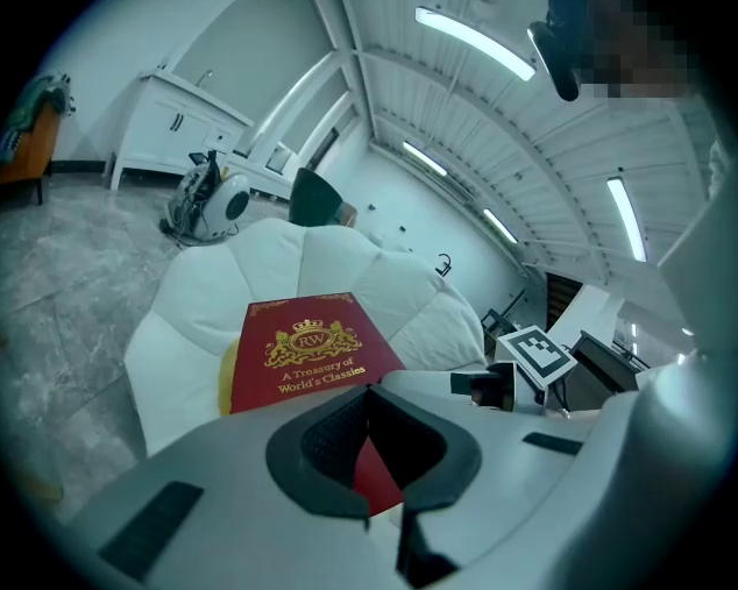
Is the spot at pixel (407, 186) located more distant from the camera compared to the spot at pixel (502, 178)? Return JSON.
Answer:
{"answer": true}
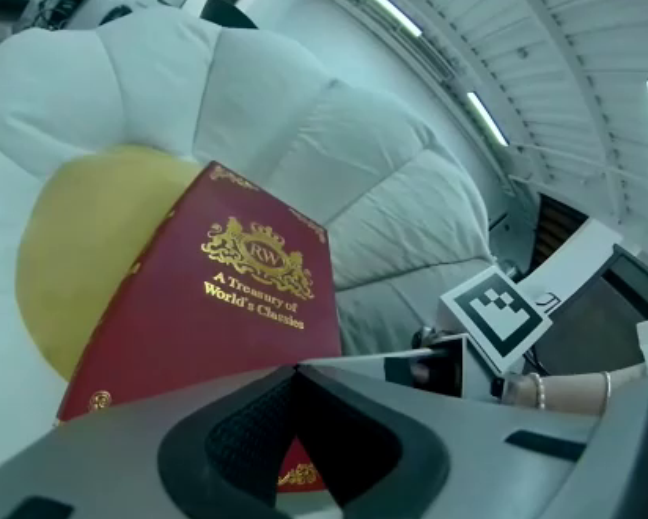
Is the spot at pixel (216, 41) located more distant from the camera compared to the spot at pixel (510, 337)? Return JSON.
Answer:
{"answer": true}
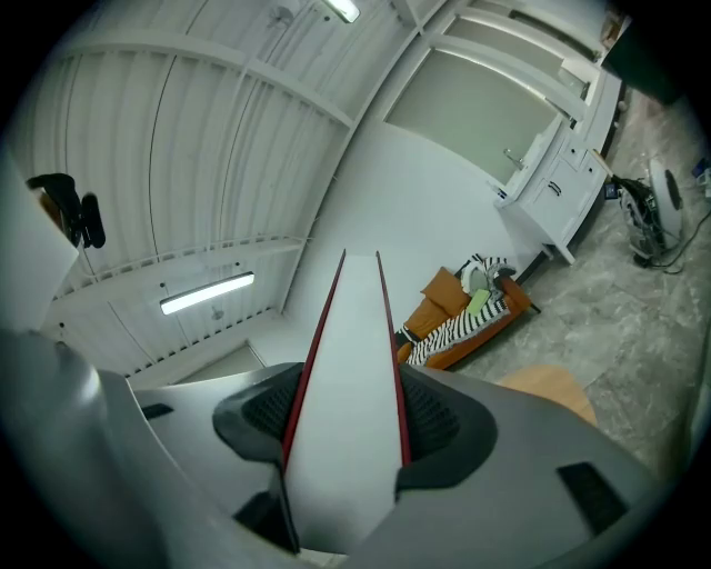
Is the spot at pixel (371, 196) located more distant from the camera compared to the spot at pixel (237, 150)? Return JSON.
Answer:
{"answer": true}
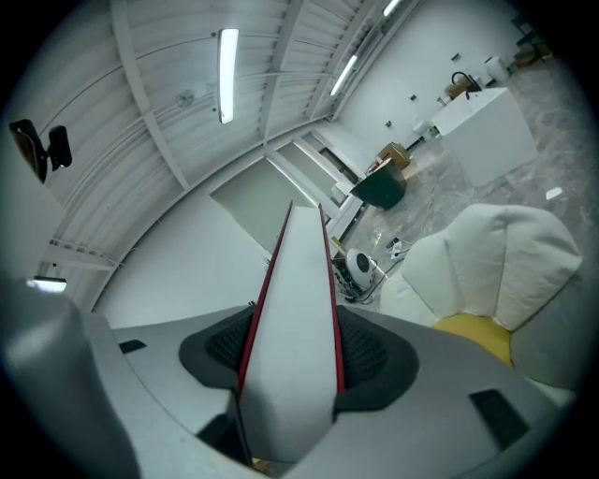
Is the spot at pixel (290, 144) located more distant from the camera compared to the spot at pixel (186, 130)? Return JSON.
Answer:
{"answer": true}
